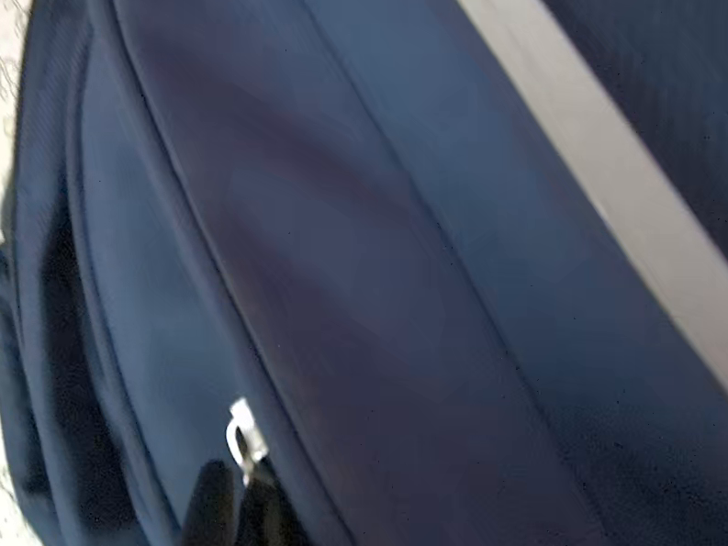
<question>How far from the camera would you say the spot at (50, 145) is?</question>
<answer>The depth is 12.3 cm.</answer>
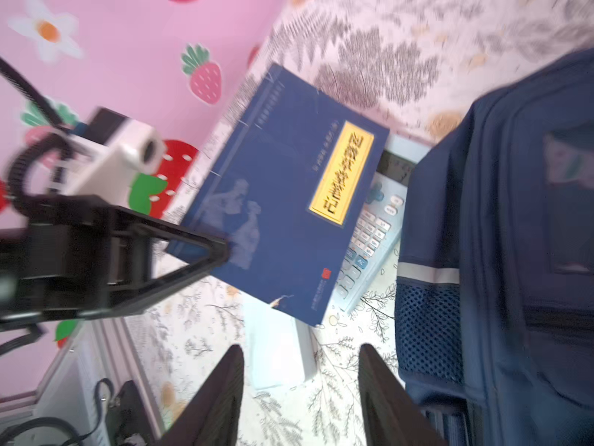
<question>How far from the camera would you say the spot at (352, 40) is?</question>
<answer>The depth is 31.4 cm.</answer>
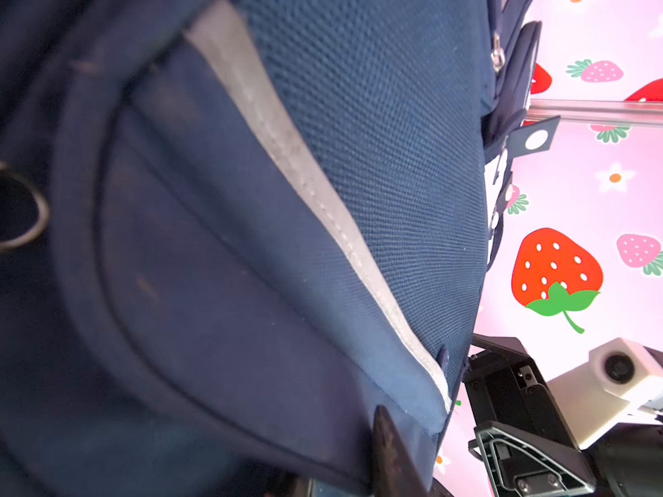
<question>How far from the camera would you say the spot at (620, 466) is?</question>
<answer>The depth is 21.5 cm.</answer>
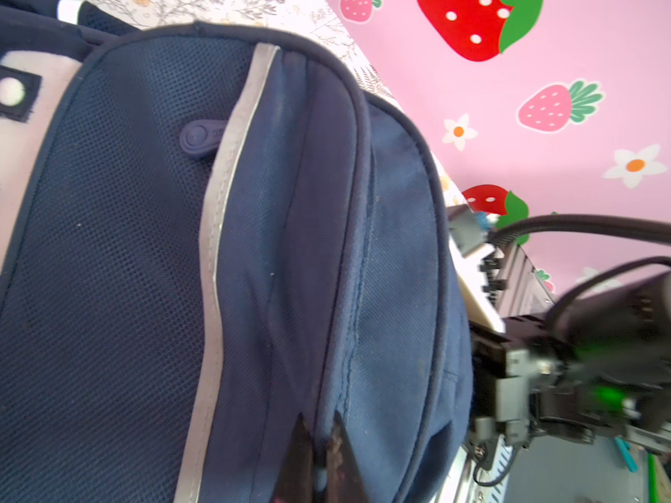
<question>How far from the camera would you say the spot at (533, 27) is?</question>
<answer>The depth is 42.4 cm.</answer>
